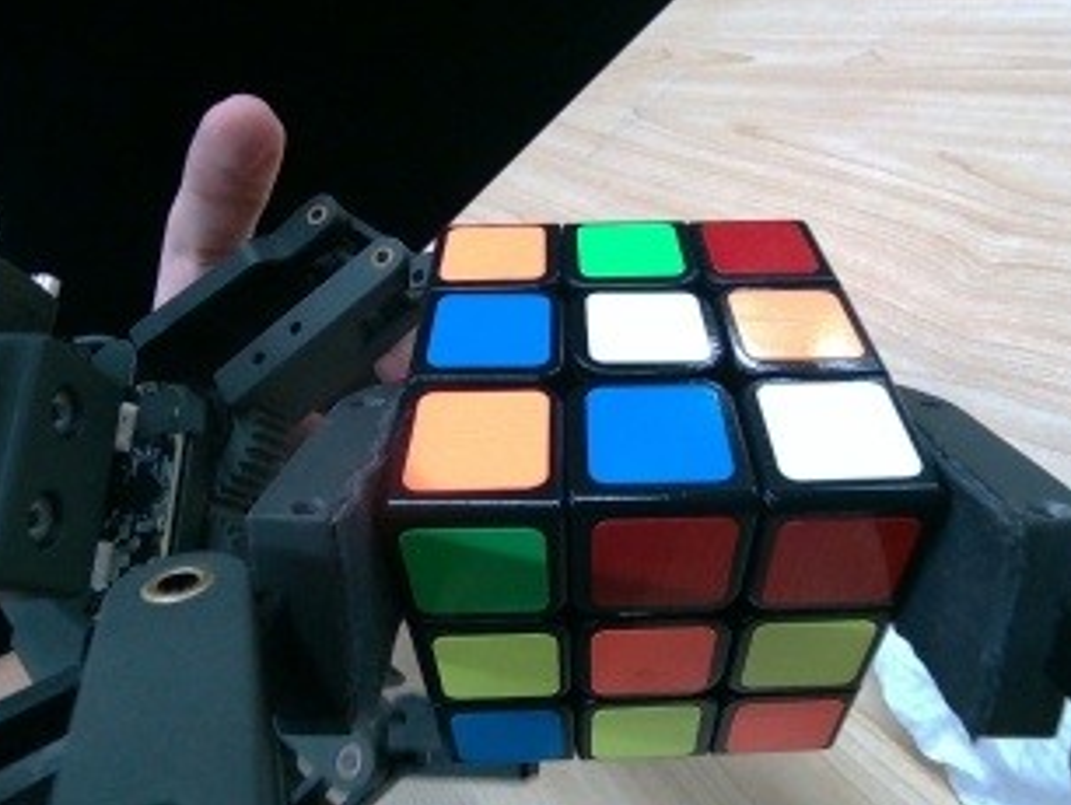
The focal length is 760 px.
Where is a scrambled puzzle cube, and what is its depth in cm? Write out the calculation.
Position in the image: (663, 509)
Endpoints: (386, 495), (935, 484)
Span in pixels = √((935 − 386)² + (495 − 484)²) = 549 px
True span ≈ 5.4 cm
Depth = focal length × true span ÷ span in pixels = 760 × 5.4 ÷ 549 = 7.5 cm
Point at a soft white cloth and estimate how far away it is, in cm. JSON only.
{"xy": [1006, 771], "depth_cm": 17.8}
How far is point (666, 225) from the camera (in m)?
0.116
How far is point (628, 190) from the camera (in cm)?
41.8
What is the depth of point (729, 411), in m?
0.083
